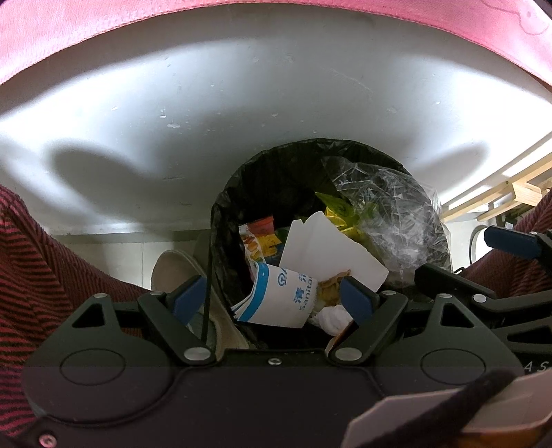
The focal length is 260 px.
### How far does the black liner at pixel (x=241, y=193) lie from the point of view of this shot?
around 10.9 in

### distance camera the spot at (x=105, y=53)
around 5.9 in

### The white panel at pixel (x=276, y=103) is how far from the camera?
around 9.8 in

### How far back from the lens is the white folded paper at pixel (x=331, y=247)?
around 11.0 in

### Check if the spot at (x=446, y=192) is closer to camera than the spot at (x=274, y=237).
no

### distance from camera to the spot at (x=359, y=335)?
around 2.7 in

